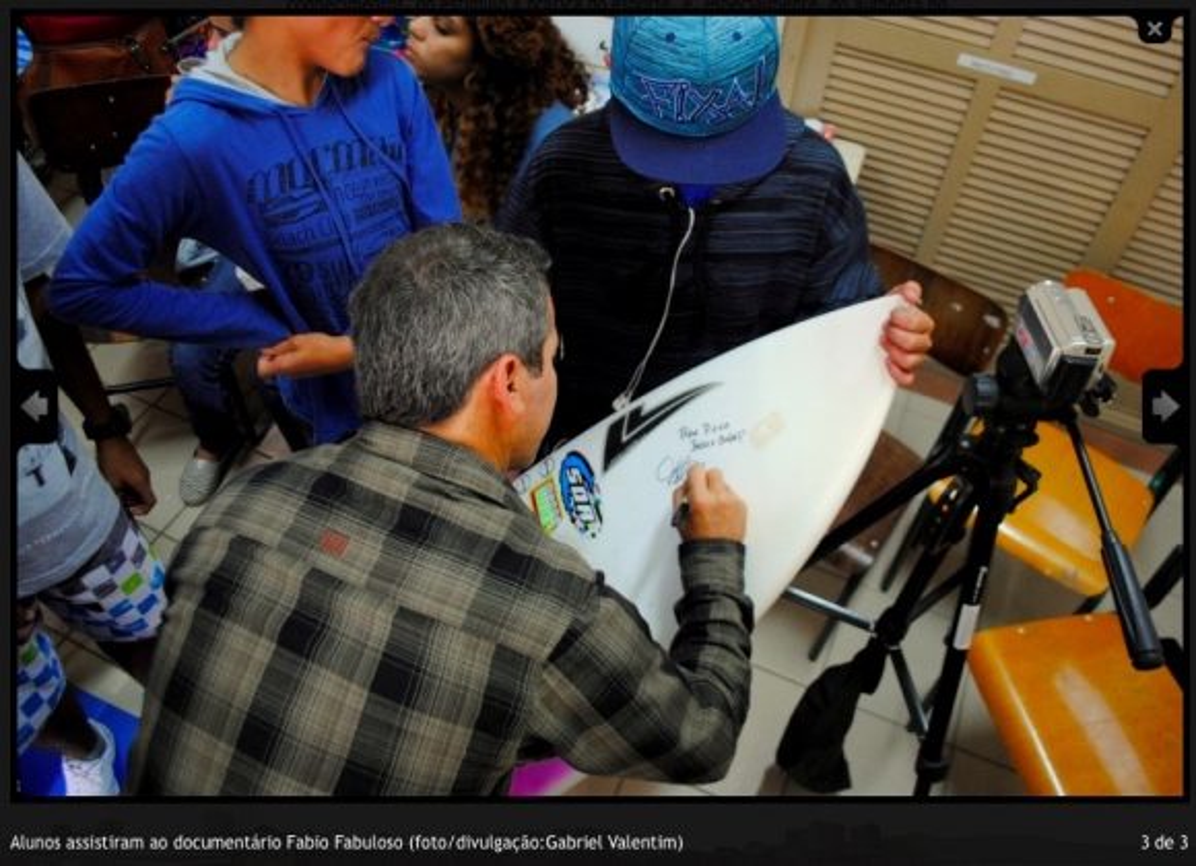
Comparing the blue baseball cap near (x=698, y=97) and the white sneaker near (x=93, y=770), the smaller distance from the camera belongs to the blue baseball cap.
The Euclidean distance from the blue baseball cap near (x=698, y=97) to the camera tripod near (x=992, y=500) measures 65 centimetres.
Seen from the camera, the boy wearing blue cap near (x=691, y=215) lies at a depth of 169 centimetres.
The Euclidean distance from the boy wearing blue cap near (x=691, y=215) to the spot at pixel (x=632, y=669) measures 71 centimetres.
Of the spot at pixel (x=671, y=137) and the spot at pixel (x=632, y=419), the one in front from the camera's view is the spot at pixel (x=671, y=137).
